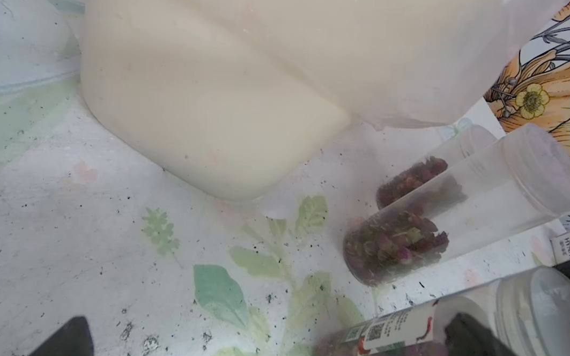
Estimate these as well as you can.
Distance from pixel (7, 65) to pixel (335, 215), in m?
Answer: 0.298 m
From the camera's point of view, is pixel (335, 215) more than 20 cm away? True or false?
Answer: true
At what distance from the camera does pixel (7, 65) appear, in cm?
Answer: 25.6 cm
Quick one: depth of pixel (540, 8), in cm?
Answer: 13.3 cm
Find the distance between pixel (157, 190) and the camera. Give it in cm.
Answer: 27.7 cm
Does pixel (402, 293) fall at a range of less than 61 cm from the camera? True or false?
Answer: true
